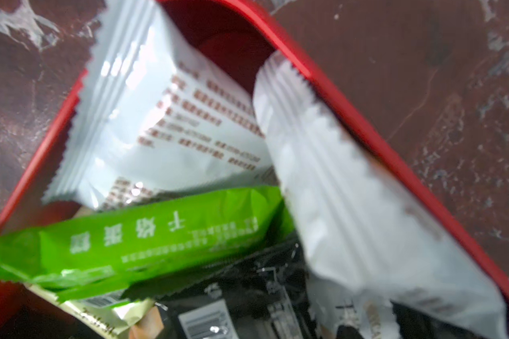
Operator: the thing near column 166, row 237 how wide
Measure in mm. Just the number.
Robot: 23
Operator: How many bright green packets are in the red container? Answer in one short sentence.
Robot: There is one bright green packet.
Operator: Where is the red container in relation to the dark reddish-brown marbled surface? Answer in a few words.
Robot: On the marbled surface
Operator: How far is the thing near column 166, row 237 from where the picture was taken, in mm? Just the number.
Robot: 71
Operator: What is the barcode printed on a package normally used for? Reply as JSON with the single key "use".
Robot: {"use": "being scanned to identify the product"}
